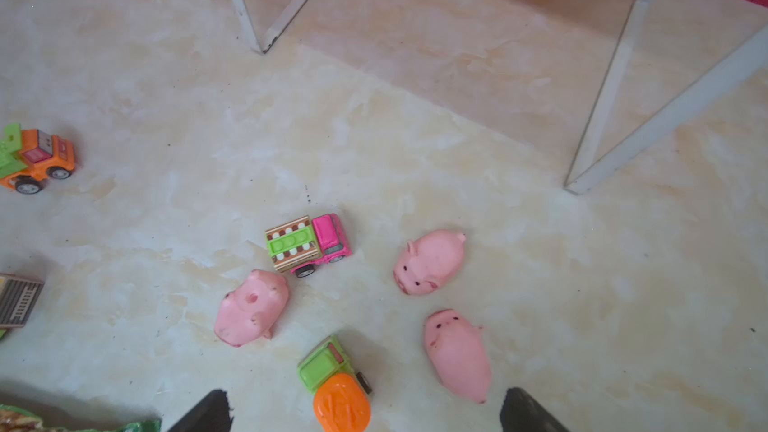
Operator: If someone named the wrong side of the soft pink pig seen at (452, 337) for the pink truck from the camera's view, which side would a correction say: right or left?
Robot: Left
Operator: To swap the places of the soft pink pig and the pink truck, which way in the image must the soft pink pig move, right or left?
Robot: Left
